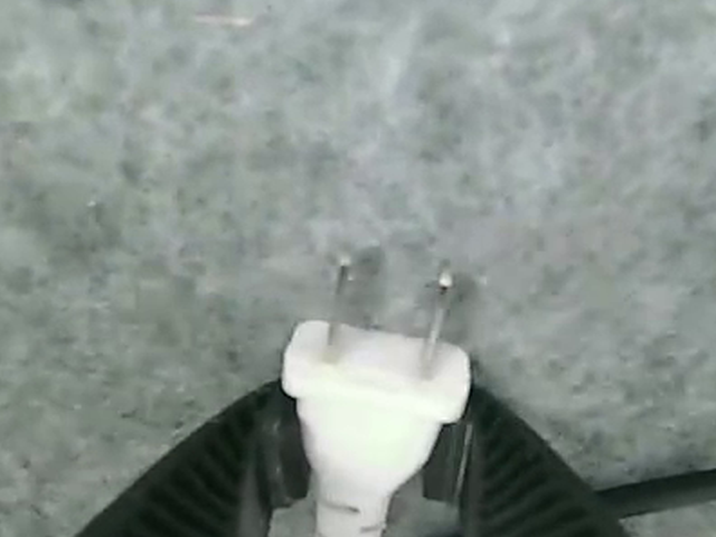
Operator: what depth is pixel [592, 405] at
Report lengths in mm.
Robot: approximately 128 mm
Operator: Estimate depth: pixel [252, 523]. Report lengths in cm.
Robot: approximately 10.6 cm
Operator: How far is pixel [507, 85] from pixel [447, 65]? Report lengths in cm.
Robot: approximately 0.8 cm
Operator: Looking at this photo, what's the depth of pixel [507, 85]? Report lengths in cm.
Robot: approximately 10.5 cm
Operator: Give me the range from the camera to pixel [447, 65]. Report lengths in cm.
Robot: approximately 10.4 cm
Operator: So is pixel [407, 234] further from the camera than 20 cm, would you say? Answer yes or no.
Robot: no
